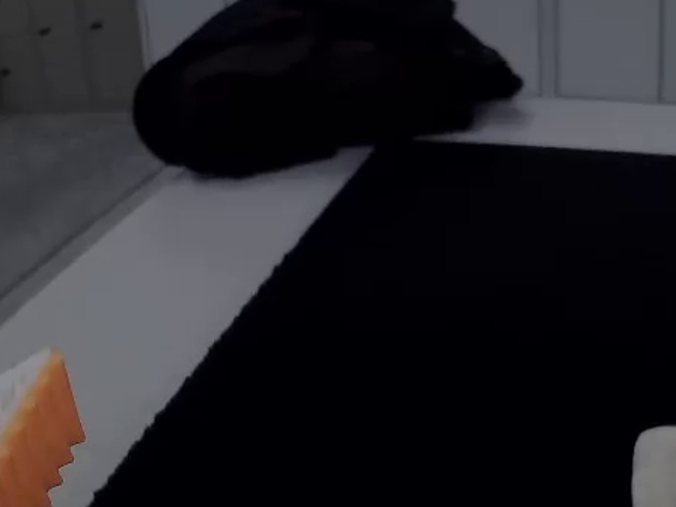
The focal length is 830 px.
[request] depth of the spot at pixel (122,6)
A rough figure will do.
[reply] 374 cm
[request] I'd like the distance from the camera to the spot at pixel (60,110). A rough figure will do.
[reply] 408 cm
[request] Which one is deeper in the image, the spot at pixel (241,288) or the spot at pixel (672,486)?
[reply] the spot at pixel (241,288)
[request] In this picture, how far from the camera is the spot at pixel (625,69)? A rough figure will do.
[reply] 323 cm
